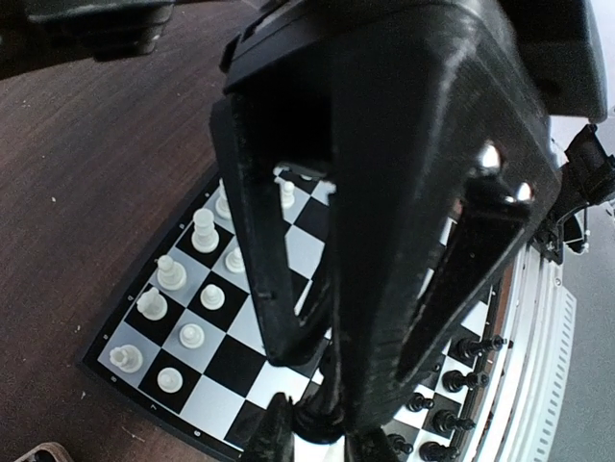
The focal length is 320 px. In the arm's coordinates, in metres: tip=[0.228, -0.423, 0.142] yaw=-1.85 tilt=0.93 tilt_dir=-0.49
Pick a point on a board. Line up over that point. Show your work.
Board: pixel (216, 409)
Going straight down, the gripper lands at: (319, 408)
Error right in the image ≈ -0.035 m
Error up in the image ≈ -0.008 m
Image right, in the arm's axes = (cos(yaw), sin(yaw)) = (cos(-1.85), sin(-1.85)) = (-0.276, -0.961)
Image up, in the arm's axes = (-sin(yaw), cos(yaw)) = (0.961, -0.276)
Move = error right × image right + error up × image up = -0.035 × (-0.276, -0.961) + (-0.008) × (0.961, -0.276) = (0.002, 0.036) m
Goal = tip + move = (0.228, -0.423) + (0.002, 0.036) = (0.230, -0.387) m
Distance to move = √(0.002² + 0.036²) = 0.036 m
Lined up before moving (within 0.02 m)? 0.036 ≥ 0.02, so no
